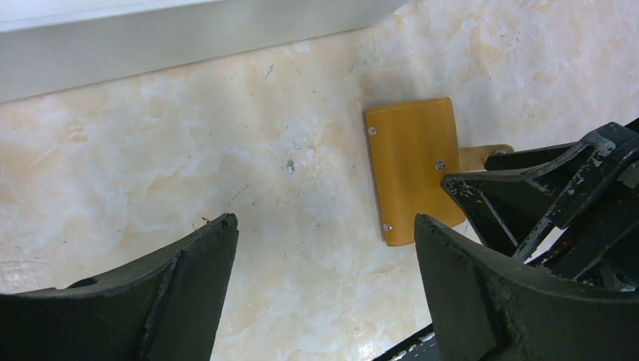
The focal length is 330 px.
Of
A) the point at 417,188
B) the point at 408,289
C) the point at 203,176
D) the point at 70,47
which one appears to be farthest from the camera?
the point at 408,289

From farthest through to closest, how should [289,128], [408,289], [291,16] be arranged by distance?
[408,289], [289,128], [291,16]

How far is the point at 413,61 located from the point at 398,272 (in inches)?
6.73

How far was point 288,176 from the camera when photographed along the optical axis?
223 mm

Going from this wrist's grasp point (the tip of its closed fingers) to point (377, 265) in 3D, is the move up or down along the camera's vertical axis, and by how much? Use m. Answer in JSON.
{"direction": "down", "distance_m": 0.047}

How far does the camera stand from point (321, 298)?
0.236 meters

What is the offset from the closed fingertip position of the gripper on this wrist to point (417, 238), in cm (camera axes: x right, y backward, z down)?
(4.1, 0.6, 0.6)

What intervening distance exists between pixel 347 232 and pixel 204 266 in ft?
0.475

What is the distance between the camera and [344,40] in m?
0.236

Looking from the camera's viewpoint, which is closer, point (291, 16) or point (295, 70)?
point (291, 16)

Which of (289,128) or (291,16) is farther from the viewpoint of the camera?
(289,128)

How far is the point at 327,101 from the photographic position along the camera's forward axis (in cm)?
23.2

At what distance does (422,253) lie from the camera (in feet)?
0.447

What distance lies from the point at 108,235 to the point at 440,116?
0.237m

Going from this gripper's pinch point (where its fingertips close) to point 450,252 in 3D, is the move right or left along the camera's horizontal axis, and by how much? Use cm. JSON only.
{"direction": "right", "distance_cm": 4.1}

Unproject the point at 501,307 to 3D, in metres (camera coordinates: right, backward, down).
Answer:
(0.042, -0.076, 0.030)

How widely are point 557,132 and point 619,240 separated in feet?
0.736

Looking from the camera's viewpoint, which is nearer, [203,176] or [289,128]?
[203,176]

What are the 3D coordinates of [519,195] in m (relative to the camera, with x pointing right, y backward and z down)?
(0.114, -0.189, 0.009)

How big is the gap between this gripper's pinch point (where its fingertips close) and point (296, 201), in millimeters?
79

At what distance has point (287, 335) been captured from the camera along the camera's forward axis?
226 mm

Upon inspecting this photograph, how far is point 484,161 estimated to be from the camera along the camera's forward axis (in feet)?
0.902

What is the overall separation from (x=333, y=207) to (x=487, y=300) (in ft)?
0.520

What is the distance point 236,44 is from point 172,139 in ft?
0.221

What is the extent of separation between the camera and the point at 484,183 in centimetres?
21.0

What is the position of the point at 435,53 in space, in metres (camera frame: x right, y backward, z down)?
(0.092, -0.269, -0.106)

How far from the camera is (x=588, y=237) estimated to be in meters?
0.163
